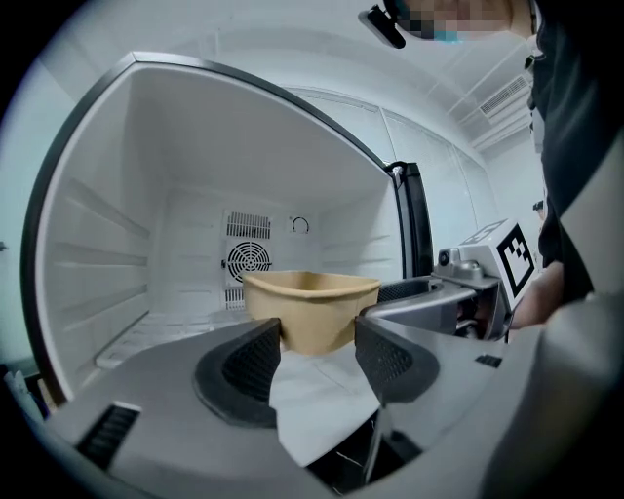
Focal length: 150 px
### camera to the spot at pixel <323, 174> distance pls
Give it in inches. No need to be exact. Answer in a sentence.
From the viewpoint of this photo, the spot at pixel <323, 174> is 9 in away.

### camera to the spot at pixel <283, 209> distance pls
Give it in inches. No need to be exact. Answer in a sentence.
From the viewpoint of this photo, the spot at pixel <283, 209> is 13 in away.

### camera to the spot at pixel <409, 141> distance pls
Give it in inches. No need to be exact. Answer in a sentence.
From the viewpoint of this photo, the spot at pixel <409, 141> is 38 in away.

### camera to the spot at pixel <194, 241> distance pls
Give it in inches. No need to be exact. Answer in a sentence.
From the viewpoint of this photo, the spot at pixel <194, 241> is 9 in away.

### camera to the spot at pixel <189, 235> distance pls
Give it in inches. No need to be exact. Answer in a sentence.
From the viewpoint of this photo, the spot at pixel <189, 235> is 8 in away.

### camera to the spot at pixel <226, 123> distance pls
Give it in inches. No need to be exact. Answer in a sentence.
From the viewpoint of this photo, the spot at pixel <226, 123> is 4 in away.

